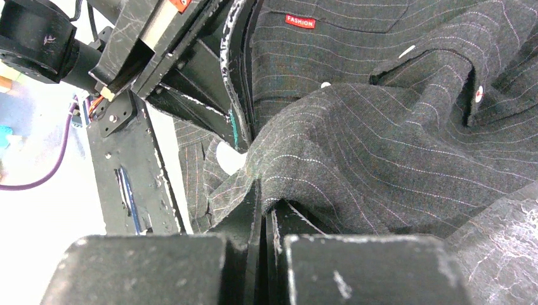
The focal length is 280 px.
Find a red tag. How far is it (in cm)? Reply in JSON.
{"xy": [303, 22], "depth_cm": 22.6}
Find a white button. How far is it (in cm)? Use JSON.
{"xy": [479, 94], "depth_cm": 17.9}
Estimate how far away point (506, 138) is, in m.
0.19
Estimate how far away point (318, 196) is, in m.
0.12
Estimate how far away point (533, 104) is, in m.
0.19
